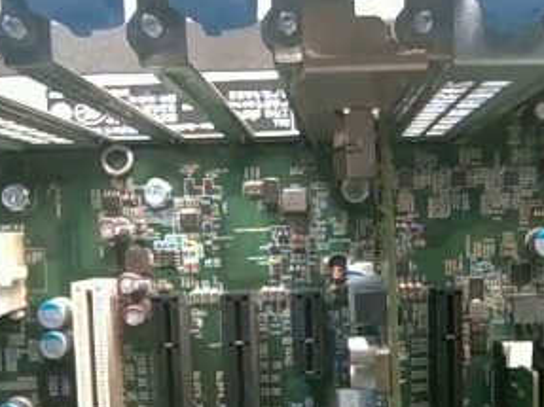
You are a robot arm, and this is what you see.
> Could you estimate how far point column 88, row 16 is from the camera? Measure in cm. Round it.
11
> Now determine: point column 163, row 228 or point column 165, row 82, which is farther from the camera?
point column 163, row 228
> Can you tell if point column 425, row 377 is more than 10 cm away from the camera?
yes
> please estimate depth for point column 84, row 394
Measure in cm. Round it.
22
